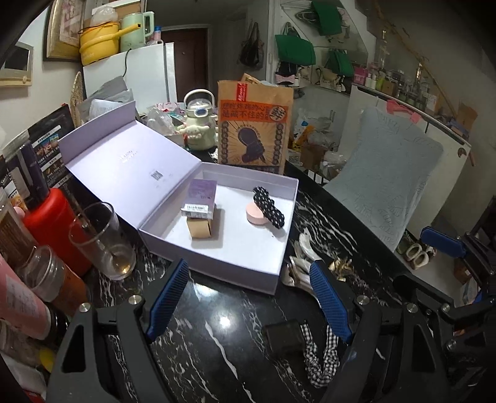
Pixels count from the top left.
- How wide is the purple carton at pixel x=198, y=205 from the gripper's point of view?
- 4.8 centimeters
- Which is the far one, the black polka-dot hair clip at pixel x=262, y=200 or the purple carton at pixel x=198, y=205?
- the black polka-dot hair clip
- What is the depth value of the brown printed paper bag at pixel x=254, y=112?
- 34.5 centimeters
